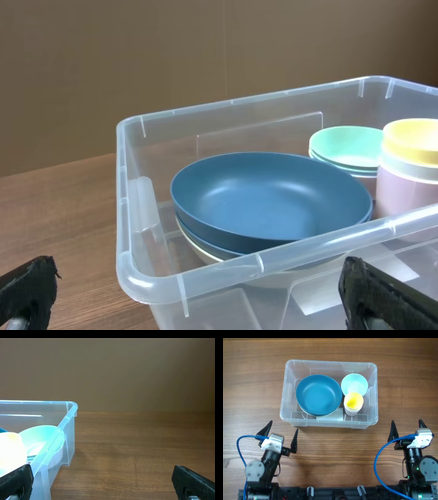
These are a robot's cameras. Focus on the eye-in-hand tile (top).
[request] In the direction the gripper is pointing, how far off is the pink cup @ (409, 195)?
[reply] Close to 0.166 meters.
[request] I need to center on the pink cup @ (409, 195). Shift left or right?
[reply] right
